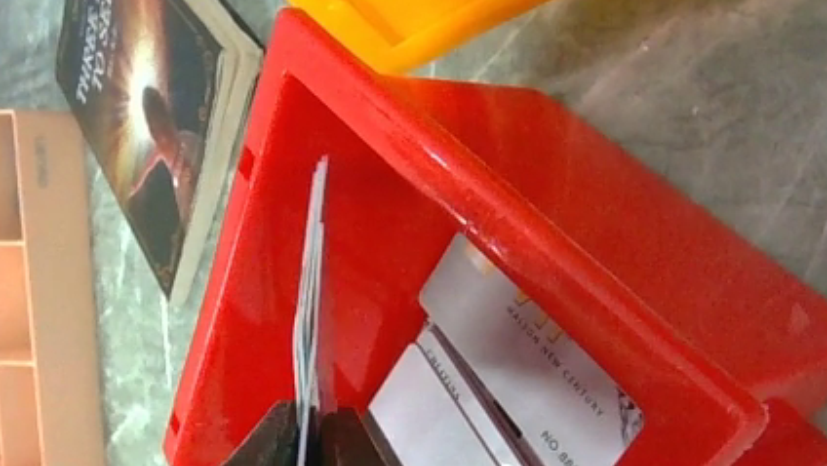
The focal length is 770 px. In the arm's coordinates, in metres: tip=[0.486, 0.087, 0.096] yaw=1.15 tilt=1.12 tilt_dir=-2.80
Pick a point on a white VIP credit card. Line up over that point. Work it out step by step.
White VIP credit card: at (574, 416)
Where the gripper would land: (568, 364)
Gap right in the picture: about 0.003 m
Gap up in the picture: about -0.013 m
Picture right, in the arm's axes = (cos(yaw), sin(yaw)) = (cos(1.15), sin(1.15)) = (0.408, 0.913)
Picture up, in the arm's axes = (-sin(yaw), cos(yaw)) = (-0.913, 0.408)
Move = gap right * picture right + gap up * picture up = 0.003 * (0.408, 0.913) + (-0.013) * (-0.913, 0.408) = (0.013, -0.003) m
Goal = tip + move = (0.486, 0.087) + (0.013, -0.003) = (0.499, 0.084) m
Length of the move = sqrt(0.013^2 + (-0.003)^2) = 0.013 m
Lined up before the move (within 0.02 m)? 0.013 < 0.02, so yes
